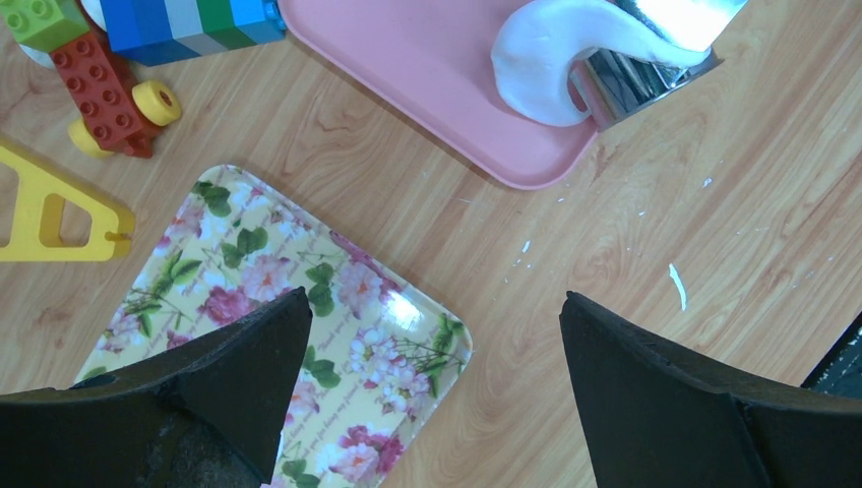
**Question:** Between saying the floral tray located at x=243, y=248 is on the photo's right and saying it is on the photo's left, which is the mistake, the second or the first?
**Answer:** the first

**Question:** To get rid of the part of the floral tray located at x=243, y=248 with a single half-width crop, which side should I cut away, left or right?
**Answer:** left

